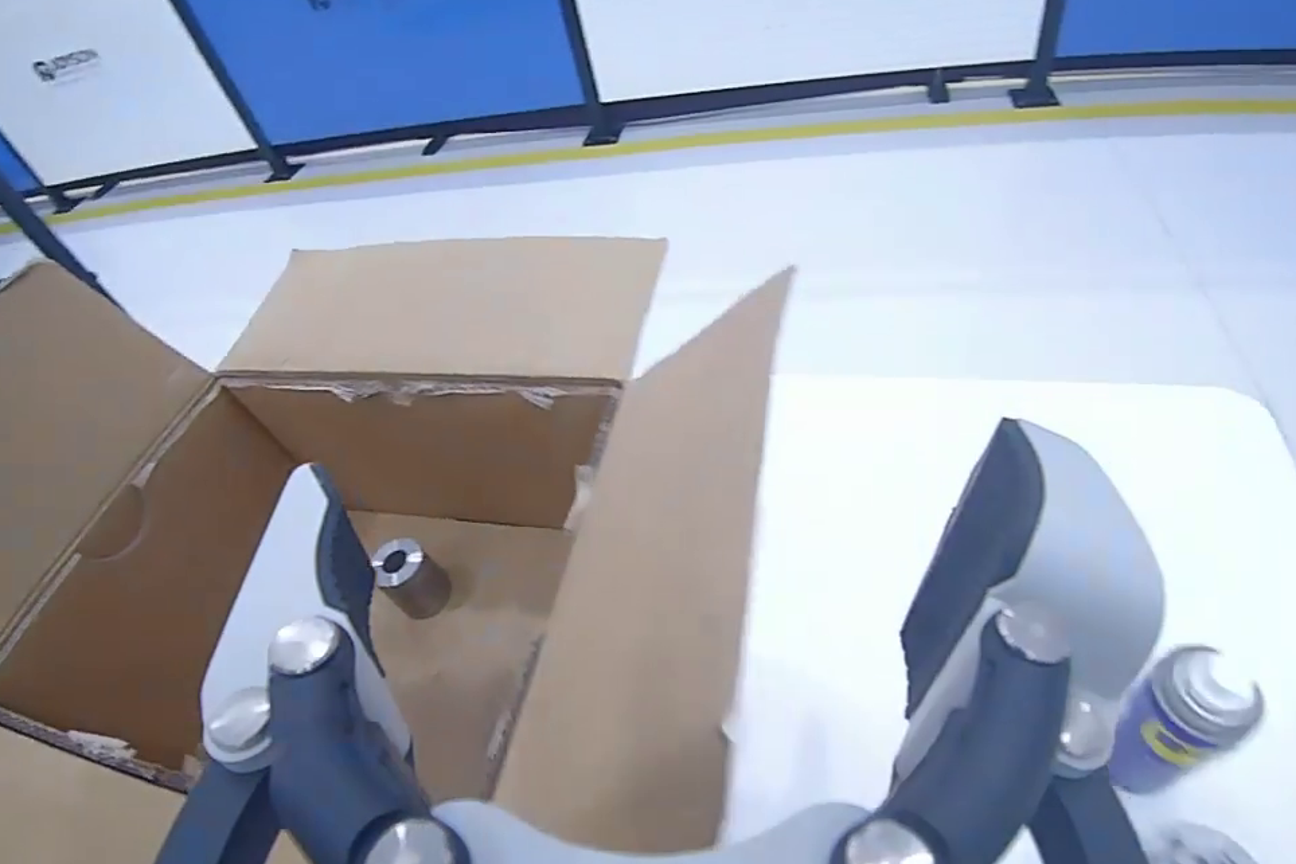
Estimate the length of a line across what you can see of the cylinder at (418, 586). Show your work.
Physical size ≈ 6.0 cm
Endpoints: (379, 547), (441, 609)
Size in the image = √((441 − 379)² + (609 − 547)²) = 88 px
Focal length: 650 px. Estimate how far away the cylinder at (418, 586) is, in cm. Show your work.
Distance from the camera = focal length × physical size ÷ size in the image = 650 × 6.0 ÷ 88 = 44.3 cm
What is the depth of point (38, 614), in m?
0.33
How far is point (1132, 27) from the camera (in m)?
1.92
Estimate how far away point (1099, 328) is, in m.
1.39
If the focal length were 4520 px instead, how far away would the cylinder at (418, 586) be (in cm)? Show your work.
Distance from the camera = focal length × physical size ÷ size in the image = 4520 × 6.0 ÷ 88 = 308.2 cm
